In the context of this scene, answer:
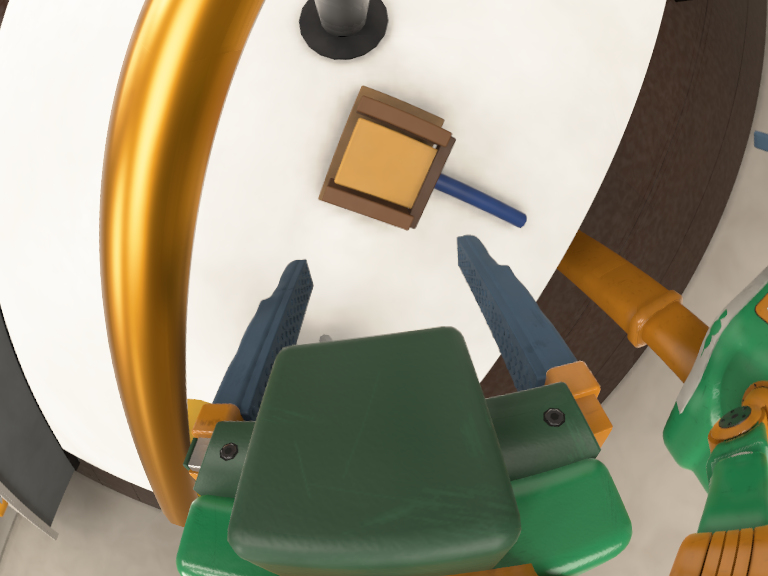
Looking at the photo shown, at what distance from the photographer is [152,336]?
0.300ft

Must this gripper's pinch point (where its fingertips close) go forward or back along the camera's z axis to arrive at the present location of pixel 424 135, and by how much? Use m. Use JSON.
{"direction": "forward", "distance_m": 0.101}

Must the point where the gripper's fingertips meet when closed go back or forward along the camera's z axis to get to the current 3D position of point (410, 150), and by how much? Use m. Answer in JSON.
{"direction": "forward", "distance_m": 0.112}

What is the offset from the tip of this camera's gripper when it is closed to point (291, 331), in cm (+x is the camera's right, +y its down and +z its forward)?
(-3.7, 3.2, -4.2)

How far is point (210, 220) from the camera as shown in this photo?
1.219 feet

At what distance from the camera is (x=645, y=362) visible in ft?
5.877

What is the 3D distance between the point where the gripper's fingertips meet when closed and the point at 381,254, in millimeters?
255

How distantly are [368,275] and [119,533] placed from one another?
429.2cm

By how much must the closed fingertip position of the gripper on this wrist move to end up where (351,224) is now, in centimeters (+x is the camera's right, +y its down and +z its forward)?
(-4.0, -6.6, 22.9)

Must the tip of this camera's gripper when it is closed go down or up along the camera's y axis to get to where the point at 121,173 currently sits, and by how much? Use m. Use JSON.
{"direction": "up", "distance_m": 0.017}

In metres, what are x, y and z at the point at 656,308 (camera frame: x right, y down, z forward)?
(0.535, 0.040, 0.473)

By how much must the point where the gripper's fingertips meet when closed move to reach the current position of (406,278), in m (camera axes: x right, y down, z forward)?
(0.031, 0.001, 0.274)

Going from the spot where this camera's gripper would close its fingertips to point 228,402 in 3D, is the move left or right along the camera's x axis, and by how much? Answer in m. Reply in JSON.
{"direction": "left", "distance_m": 0.045}

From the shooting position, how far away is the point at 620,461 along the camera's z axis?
167.9 centimetres

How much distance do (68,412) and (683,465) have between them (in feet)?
4.565

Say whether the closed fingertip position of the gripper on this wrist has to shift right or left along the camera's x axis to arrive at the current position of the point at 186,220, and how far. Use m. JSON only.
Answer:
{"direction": "left", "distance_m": 0.060}

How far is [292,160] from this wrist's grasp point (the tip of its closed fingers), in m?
0.252

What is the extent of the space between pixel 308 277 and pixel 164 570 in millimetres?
4191

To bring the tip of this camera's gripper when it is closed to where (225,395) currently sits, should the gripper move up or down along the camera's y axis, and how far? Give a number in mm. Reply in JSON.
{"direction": "down", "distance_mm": 46}

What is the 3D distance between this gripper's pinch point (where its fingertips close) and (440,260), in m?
0.278
